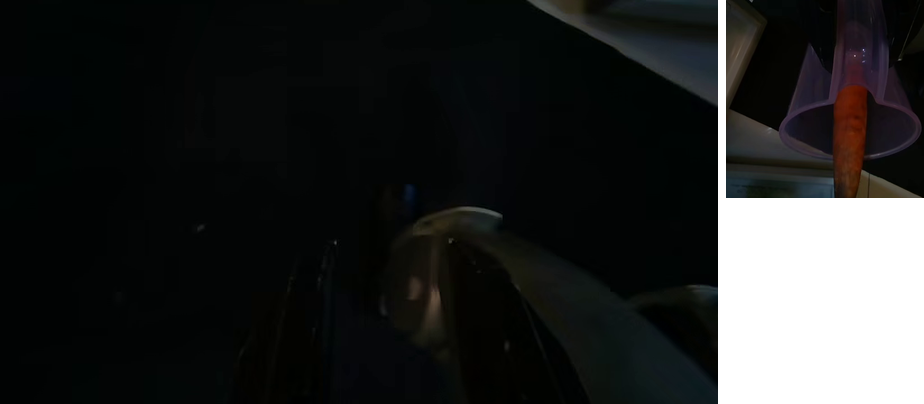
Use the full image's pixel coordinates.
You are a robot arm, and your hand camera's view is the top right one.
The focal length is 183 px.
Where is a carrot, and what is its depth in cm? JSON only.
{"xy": [849, 140], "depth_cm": 9.5}
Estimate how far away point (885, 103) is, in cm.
8.8
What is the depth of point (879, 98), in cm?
8.7
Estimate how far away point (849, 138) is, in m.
0.095
